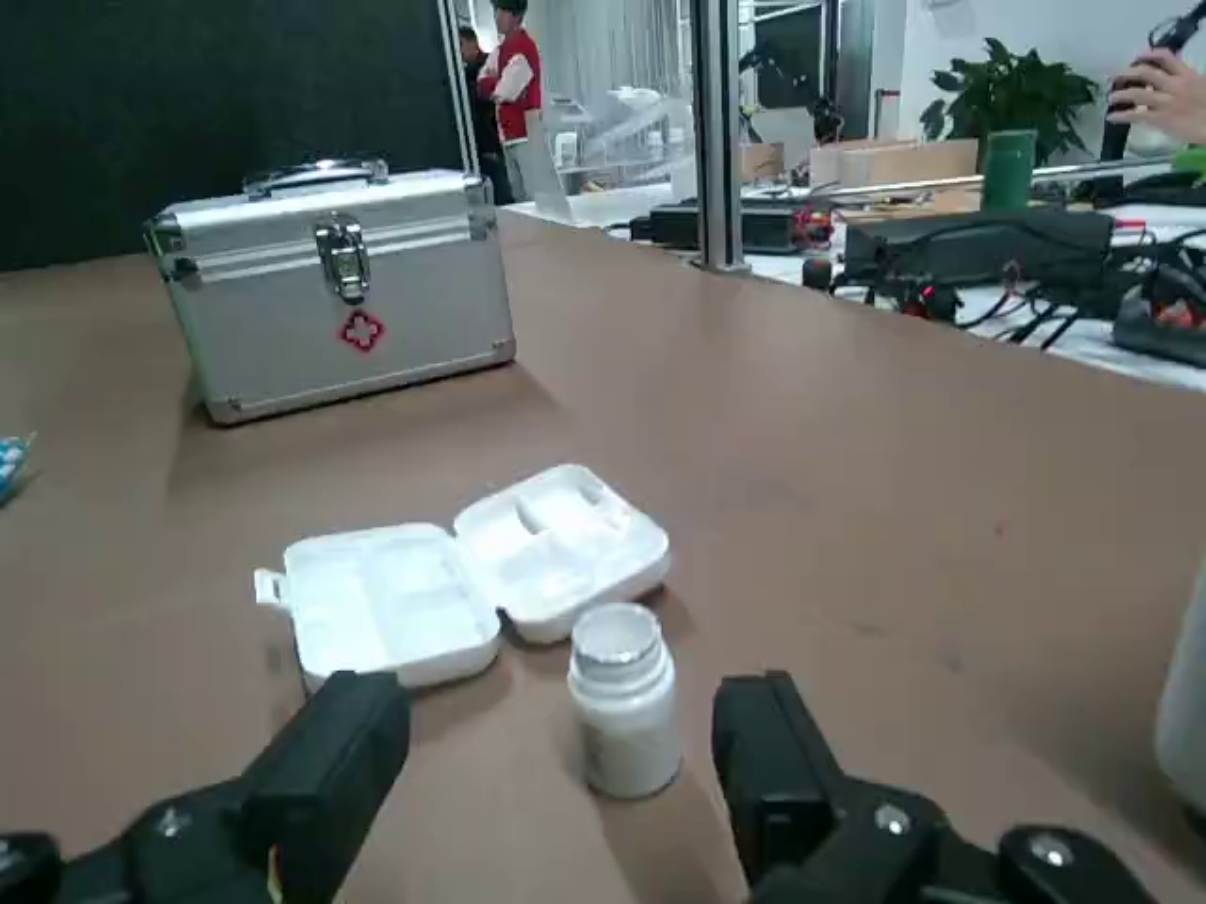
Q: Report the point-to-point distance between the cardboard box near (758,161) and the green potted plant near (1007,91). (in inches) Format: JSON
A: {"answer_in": 94.7}
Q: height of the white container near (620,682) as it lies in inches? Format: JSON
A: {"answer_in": 2.1}
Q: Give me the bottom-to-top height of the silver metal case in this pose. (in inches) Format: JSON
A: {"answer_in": 6.5}
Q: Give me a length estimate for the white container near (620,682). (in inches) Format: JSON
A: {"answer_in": 2.4}
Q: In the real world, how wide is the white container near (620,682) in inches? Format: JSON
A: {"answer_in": 1.1}
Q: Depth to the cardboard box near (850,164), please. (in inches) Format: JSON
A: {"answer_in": 53.0}
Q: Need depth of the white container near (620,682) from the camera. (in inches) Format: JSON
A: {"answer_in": 8.3}
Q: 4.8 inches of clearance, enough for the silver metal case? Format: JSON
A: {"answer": false}
